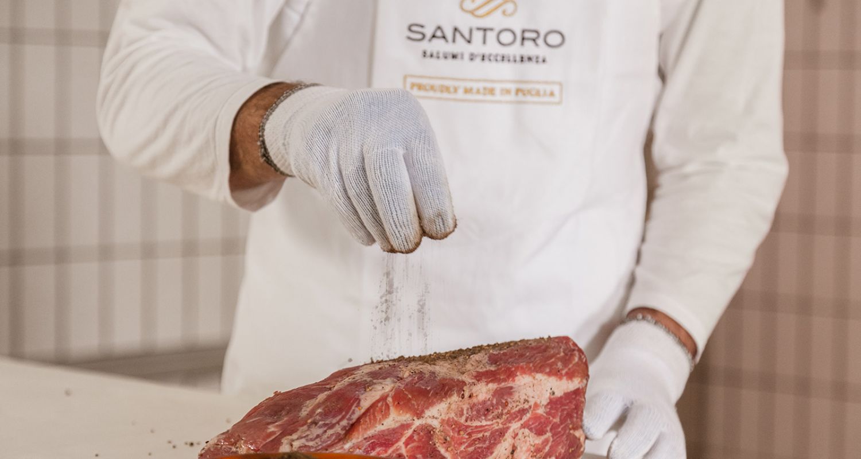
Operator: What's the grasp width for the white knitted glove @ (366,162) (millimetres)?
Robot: The white knitted glove @ (366,162): about 103 mm.
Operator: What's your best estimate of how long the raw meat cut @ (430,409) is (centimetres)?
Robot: 31.7 cm, roughly.
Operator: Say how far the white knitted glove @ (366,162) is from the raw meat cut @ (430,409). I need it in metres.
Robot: Close to 0.216 m.
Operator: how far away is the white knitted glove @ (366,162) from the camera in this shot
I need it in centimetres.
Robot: It's roughly 92.8 cm from the lens.
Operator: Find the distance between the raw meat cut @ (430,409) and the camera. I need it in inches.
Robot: Its depth is about 39.7 in.
